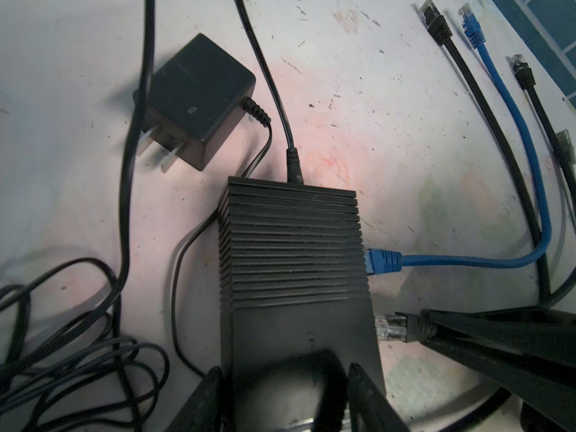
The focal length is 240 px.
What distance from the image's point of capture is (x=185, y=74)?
11.5 cm

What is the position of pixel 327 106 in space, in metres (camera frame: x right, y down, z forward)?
(0.028, -0.073, 0.181)

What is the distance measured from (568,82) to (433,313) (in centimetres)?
53.1

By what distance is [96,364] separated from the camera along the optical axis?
85 millimetres

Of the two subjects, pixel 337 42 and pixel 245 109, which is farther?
pixel 337 42

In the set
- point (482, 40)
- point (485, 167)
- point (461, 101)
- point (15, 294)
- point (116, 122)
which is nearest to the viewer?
point (15, 294)

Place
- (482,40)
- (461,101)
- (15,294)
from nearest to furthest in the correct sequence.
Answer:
(15,294) < (461,101) < (482,40)

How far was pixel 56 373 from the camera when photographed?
7.9cm

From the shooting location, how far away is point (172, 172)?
0.123 meters

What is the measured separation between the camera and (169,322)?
0.329 ft

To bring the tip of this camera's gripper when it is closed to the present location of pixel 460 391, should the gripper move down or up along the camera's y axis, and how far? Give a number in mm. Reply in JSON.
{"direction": "down", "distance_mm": 43}

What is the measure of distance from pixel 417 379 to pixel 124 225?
0.172 metres

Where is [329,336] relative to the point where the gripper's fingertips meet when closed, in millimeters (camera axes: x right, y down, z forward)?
(19, -13, 4)

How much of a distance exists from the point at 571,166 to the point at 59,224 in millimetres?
471

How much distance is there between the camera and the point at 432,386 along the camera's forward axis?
13.8 centimetres

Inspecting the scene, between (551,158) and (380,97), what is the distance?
24.6 cm

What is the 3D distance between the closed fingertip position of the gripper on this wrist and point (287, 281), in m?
0.034

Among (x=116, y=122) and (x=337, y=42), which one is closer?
(x=116, y=122)

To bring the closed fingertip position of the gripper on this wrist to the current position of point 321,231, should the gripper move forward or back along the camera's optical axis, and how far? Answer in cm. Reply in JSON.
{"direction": "forward", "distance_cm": 1.9}

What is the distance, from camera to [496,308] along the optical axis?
0.180 metres

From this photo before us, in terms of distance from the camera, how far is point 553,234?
0.243 m

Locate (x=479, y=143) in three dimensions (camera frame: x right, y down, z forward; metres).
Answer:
(0.184, -0.064, 0.244)

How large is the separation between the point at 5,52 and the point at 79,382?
0.463 ft

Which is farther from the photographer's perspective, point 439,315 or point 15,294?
point 439,315

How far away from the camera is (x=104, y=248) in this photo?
10.1cm

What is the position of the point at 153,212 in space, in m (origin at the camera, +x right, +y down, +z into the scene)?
(-0.064, -0.001, 0.113)
